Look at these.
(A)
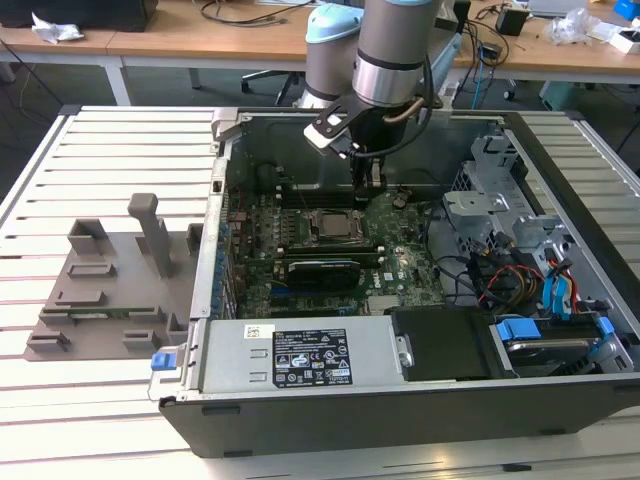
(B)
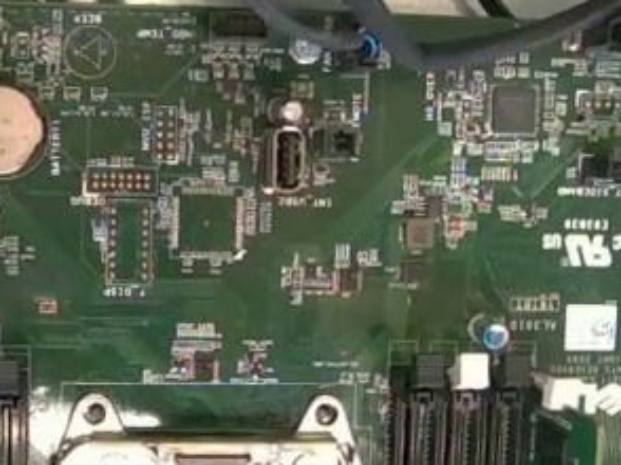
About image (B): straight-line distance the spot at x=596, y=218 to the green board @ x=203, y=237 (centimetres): 9.8
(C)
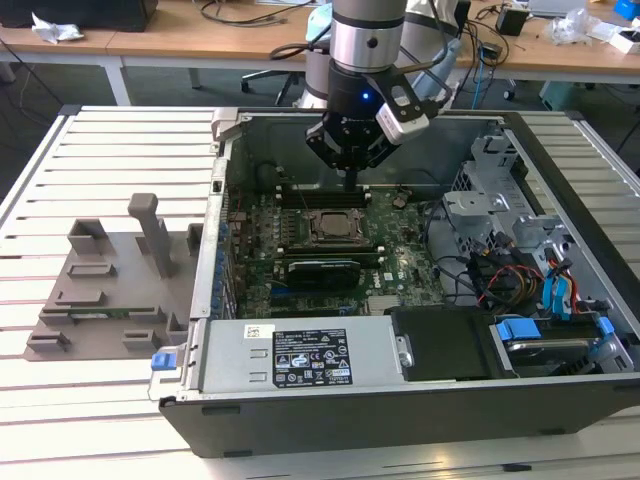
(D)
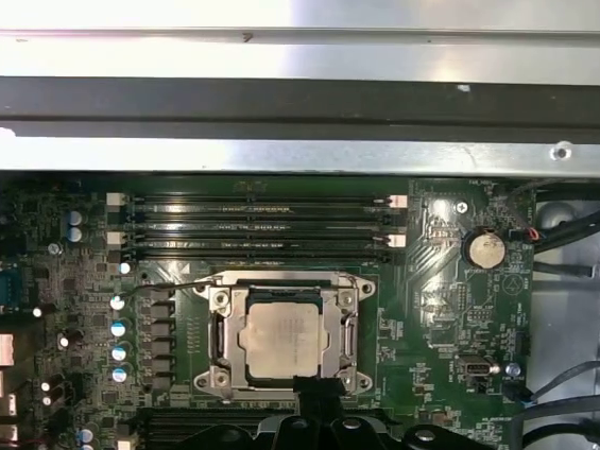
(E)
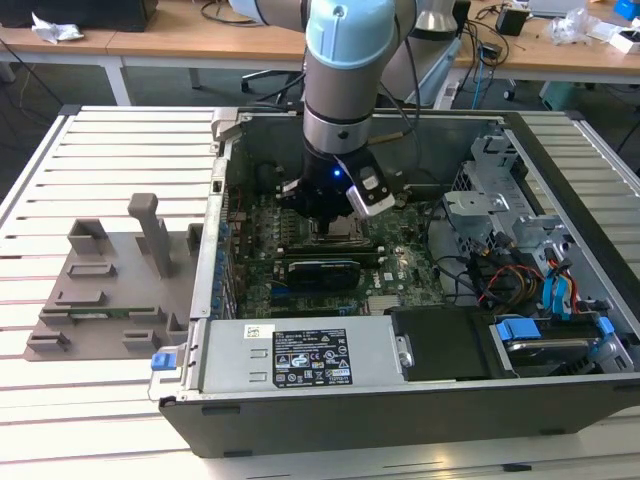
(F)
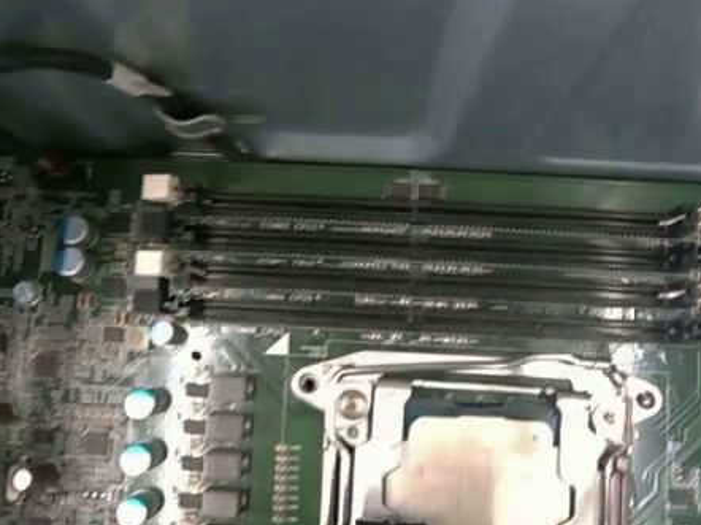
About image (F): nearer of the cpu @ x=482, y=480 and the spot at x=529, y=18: spot at x=529, y=18
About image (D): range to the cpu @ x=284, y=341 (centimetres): 23.4
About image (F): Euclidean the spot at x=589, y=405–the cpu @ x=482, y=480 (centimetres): 3.6
